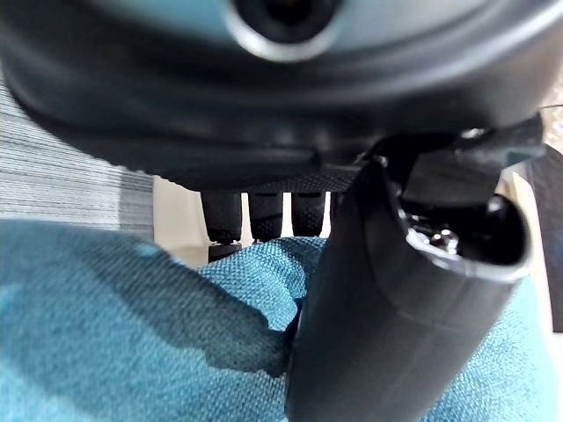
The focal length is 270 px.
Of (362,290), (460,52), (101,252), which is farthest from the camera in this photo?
(101,252)

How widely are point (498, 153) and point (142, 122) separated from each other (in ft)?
0.248

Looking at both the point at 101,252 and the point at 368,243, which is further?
the point at 101,252

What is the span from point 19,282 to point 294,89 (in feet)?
0.316

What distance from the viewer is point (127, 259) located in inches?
3.69

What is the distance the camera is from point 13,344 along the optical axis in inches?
2.85

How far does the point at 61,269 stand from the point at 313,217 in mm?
97

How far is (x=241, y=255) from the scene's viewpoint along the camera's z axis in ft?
0.330

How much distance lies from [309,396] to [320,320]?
2.5 centimetres

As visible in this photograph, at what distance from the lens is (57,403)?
0.071m

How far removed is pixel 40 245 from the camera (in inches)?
3.36

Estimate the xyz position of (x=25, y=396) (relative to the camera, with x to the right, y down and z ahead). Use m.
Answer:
(-0.071, 0.047, 0.069)

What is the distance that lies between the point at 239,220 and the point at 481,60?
0.366 ft

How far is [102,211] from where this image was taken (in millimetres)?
569

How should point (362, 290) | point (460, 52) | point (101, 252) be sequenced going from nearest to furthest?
point (460, 52)
point (362, 290)
point (101, 252)

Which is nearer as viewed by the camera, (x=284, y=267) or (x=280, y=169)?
(x=280, y=169)

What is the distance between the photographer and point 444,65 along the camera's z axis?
4.6 centimetres

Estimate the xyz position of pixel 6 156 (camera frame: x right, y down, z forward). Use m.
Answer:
(-0.516, -0.115, 0.472)

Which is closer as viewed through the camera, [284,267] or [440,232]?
[440,232]

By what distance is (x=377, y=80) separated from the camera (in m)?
0.048

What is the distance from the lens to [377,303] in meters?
0.062

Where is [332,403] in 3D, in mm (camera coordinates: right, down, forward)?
(11, 52, 76)
